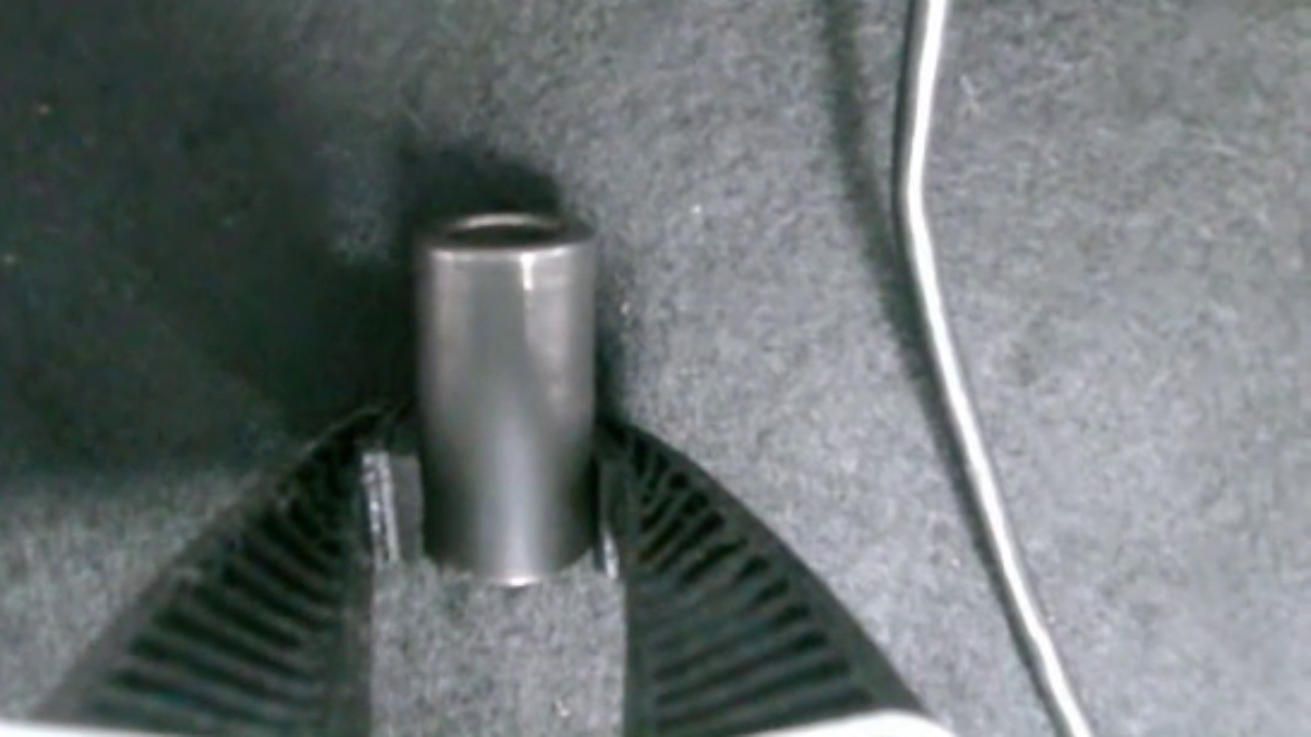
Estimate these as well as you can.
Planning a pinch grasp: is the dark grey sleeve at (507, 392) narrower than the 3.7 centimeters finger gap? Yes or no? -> Yes
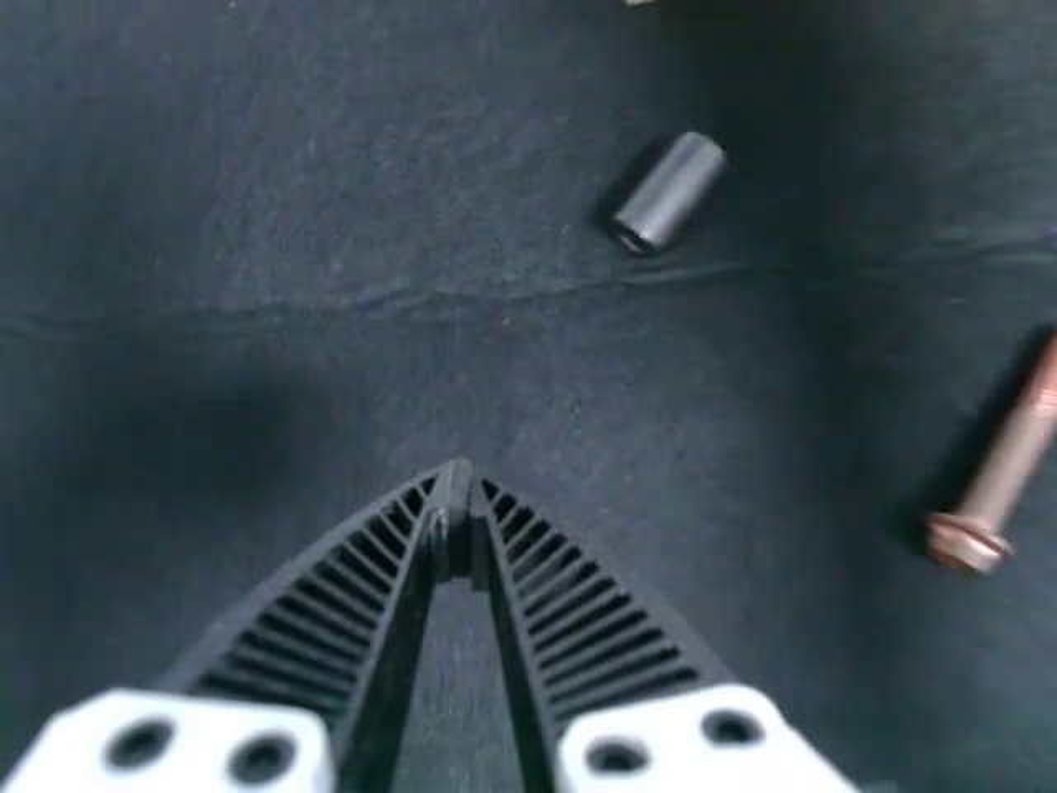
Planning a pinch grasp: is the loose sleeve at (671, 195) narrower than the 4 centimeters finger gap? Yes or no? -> Yes
